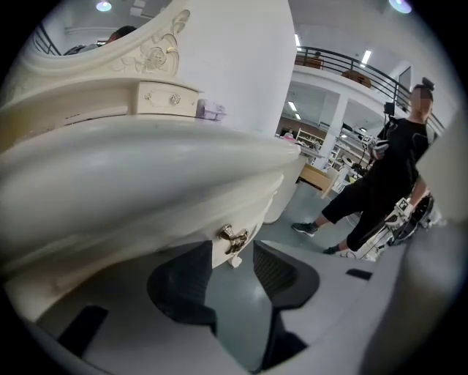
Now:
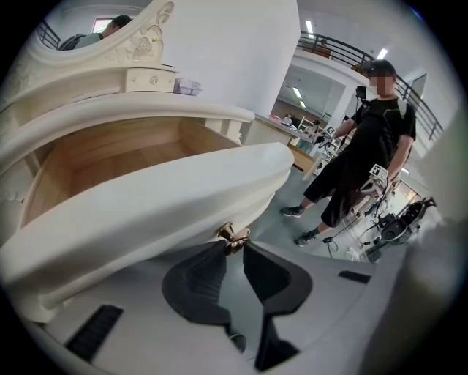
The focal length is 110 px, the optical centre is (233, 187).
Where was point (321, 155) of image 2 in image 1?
[338, 173]
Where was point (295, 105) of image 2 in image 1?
[290, 118]
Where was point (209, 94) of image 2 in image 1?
[225, 117]
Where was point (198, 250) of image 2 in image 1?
on the gripper
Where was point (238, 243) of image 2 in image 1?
on the gripper
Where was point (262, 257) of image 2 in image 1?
on the gripper
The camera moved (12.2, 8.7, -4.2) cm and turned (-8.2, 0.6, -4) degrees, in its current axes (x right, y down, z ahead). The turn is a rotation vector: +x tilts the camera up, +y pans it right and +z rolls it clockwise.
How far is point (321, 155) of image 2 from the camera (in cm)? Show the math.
In image 1: (338, 173)
Lens distortion: too large to triangulate
Estimated depth: about 65.9 cm
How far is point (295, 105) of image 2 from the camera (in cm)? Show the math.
In image 1: (290, 118)
Lens distortion: too large to triangulate
Estimated depth: about 509.2 cm
